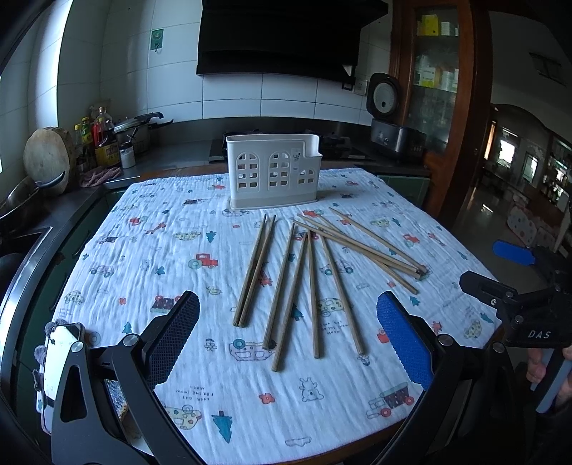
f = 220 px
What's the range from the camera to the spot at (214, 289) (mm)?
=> 269 millimetres.
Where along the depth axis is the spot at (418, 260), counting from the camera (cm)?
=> 34.1 centimetres.
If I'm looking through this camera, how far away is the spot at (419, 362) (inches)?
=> 2.4 inches.
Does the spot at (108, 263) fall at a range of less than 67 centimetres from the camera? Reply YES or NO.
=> YES.
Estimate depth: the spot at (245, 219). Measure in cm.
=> 41.7 centimetres.
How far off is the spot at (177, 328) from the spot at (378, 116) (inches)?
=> 55.4 inches.
